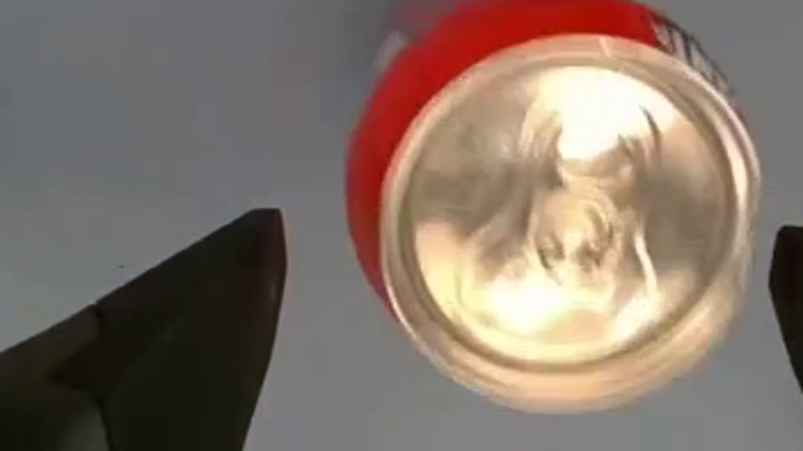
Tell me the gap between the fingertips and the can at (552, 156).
~1.8 cm
